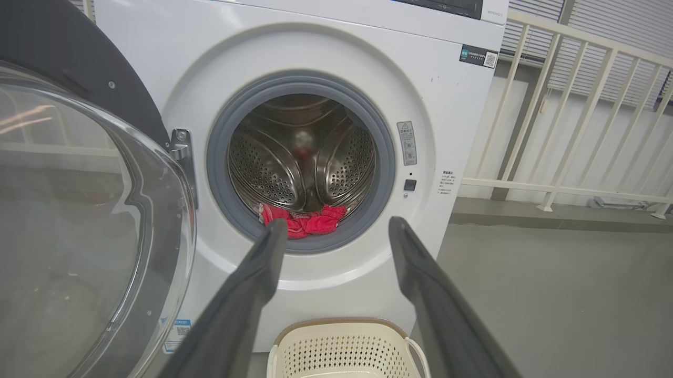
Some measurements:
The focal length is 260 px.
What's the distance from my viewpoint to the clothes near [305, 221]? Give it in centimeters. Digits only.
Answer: 56.7
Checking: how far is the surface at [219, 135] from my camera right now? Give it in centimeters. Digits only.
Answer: 41.0
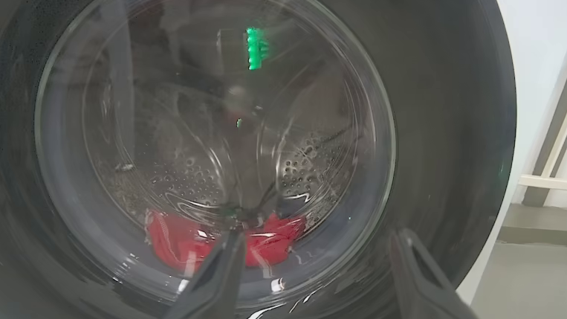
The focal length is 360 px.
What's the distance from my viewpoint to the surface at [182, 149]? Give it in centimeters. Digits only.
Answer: 38.9
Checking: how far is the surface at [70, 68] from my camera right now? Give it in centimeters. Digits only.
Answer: 30.9
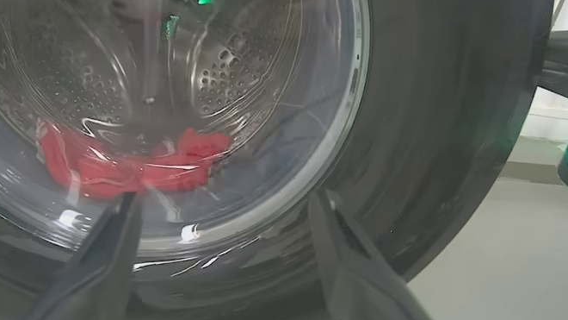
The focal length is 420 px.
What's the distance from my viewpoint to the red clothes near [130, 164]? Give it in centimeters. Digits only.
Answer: 37.8
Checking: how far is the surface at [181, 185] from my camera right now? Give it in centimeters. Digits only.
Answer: 38.6
